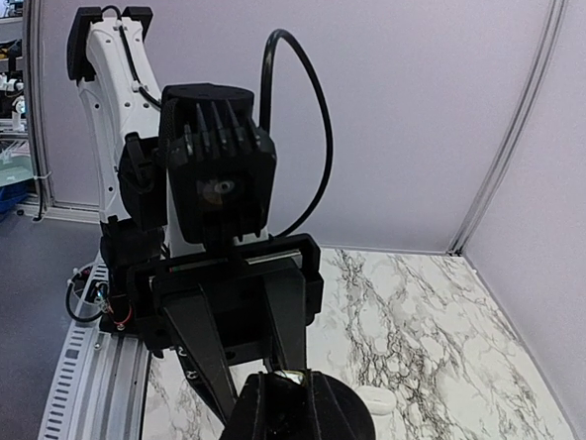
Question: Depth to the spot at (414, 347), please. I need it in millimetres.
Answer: Close to 533mm.

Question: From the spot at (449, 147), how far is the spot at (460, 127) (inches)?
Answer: Looks like 2.1in.

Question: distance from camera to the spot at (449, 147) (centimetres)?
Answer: The camera is 70.9cm from the spot at (449, 147).

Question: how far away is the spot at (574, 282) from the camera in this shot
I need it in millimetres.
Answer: Maybe 508mm.

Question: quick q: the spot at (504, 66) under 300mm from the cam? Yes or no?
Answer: no

